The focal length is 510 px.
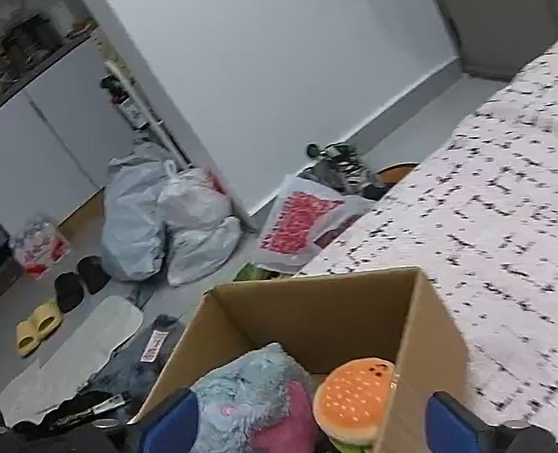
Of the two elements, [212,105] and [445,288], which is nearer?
[445,288]

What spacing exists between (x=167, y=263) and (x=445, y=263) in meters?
1.22

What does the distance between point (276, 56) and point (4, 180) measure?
1.52 meters

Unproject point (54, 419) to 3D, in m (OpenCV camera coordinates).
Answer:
(-0.572, 0.470, 1.145)

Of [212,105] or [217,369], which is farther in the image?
[212,105]

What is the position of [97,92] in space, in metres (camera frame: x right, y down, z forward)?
(-0.846, -0.634, 2.245)

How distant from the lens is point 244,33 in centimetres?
128.5

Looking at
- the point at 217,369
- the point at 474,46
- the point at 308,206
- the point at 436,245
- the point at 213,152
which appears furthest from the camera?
the point at 474,46

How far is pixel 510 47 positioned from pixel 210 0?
0.89 metres

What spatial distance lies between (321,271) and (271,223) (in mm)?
836

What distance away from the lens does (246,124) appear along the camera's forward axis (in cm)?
136.2

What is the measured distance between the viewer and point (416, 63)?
154.8 centimetres

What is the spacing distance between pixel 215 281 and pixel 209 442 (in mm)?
1153

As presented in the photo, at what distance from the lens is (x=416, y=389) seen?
0.21 m

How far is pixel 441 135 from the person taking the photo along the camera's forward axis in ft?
4.66

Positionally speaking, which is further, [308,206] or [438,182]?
[308,206]

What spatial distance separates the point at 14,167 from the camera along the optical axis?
85.01 inches

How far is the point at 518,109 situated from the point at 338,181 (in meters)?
0.86

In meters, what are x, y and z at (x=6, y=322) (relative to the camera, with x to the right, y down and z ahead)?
(-1.201, 0.391, 2.009)

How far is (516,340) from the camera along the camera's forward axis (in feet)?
0.94

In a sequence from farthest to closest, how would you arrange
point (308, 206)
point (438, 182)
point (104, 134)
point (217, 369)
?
point (104, 134), point (308, 206), point (438, 182), point (217, 369)

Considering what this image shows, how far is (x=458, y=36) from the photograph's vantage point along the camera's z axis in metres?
1.56

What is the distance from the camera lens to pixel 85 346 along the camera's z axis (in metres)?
1.46
